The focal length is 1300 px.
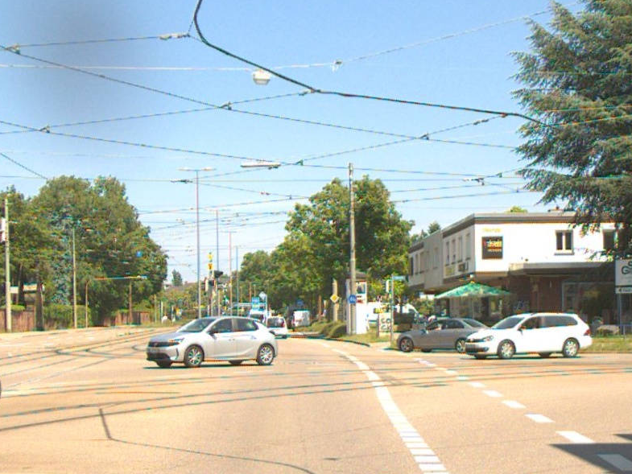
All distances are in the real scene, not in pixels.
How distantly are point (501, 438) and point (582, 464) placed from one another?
8.89ft

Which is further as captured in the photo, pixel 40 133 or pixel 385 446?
pixel 40 133

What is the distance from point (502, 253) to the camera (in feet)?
252

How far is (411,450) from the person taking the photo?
14.6 m

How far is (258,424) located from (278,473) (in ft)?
18.2

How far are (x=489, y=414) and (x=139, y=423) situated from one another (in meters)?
5.26

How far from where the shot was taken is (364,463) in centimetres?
1345

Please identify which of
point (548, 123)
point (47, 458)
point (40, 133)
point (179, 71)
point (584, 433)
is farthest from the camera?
point (548, 123)

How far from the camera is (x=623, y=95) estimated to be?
62.4 m

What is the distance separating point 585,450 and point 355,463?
281 cm

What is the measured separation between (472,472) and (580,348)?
3235cm

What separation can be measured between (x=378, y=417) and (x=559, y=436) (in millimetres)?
3836

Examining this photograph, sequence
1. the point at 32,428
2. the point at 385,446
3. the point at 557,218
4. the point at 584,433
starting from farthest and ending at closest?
the point at 557,218 → the point at 32,428 → the point at 584,433 → the point at 385,446

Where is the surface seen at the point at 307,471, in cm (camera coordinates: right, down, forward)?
(-8, 221, 1272)

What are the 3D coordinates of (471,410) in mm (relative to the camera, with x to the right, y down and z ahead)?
(2456, 2620, 20427)

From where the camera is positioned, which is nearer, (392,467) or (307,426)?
(392,467)

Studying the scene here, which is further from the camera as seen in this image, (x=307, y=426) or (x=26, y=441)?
(x=307, y=426)

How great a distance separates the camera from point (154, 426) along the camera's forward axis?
1780cm

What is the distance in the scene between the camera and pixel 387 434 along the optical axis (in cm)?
1651

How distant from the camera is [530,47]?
67909 millimetres

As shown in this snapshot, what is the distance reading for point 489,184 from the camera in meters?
40.4

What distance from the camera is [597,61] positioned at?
6372 cm

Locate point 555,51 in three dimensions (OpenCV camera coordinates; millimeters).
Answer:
(12126, -8967, 66461)
